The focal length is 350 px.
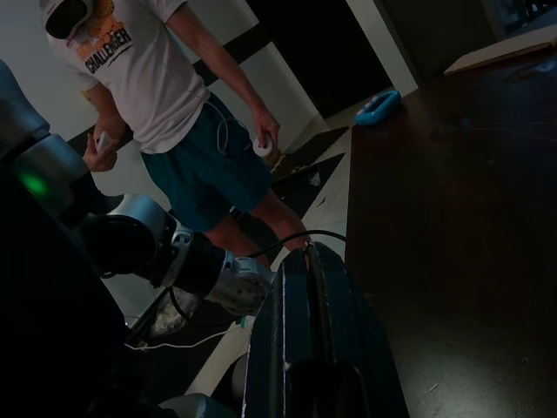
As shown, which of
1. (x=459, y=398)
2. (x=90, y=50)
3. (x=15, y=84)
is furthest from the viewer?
(x=90, y=50)

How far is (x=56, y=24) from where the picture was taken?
1.035 metres

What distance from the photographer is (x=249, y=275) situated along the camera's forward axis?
40.1cm

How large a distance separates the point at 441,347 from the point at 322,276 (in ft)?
0.483

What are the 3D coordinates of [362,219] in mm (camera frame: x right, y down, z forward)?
(80, 15, 336)

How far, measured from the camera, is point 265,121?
45.67 inches

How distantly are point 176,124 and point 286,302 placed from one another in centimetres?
109.8

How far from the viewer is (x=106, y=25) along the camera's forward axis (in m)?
1.018

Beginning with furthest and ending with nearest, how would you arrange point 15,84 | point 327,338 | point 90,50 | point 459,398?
point 90,50 → point 15,84 → point 459,398 → point 327,338

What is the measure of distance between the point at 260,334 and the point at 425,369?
15.3cm

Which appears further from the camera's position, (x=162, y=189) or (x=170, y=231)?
(x=162, y=189)

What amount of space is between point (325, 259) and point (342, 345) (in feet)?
0.084

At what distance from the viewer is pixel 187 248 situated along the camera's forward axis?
1.185 feet

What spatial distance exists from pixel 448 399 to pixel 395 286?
8.5 cm

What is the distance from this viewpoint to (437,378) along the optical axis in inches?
7.09

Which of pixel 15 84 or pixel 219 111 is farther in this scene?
pixel 219 111

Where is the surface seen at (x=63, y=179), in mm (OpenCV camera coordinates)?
(-180, -20, 296)

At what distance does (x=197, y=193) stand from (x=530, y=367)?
1112 millimetres

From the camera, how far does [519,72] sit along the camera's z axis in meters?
0.378

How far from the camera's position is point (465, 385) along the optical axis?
0.169 m

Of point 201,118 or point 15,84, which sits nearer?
point 15,84

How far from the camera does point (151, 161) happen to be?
1.165 meters

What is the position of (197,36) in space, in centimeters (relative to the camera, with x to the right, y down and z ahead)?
(-24.8, -51.7, 109.1)
